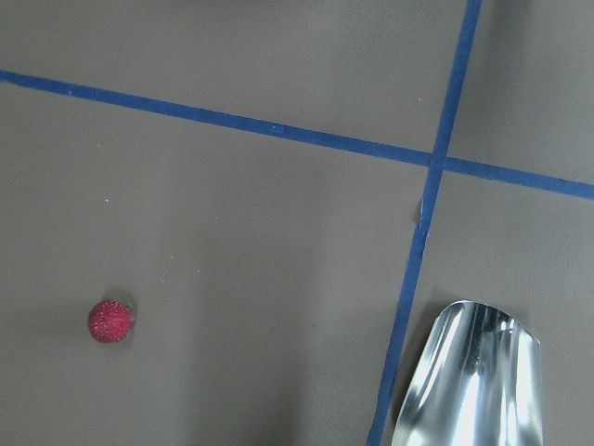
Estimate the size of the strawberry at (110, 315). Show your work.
Real size ~ 3.4 cm
Edges: (110, 297), (110, 343)
Size in pixels = 343 - 297 = 46 px
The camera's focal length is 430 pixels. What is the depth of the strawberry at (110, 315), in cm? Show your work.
Depth = focal length * real size / size in pixels = 430 * 3.4 / 46 = 31.8 cm
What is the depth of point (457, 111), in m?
0.310
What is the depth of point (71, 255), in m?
0.340
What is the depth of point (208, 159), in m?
0.328
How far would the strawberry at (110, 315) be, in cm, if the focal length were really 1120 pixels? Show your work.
Depth = focal length * real size / size in pixels = 1120 * 3.4 / 46 = 82.8 cm
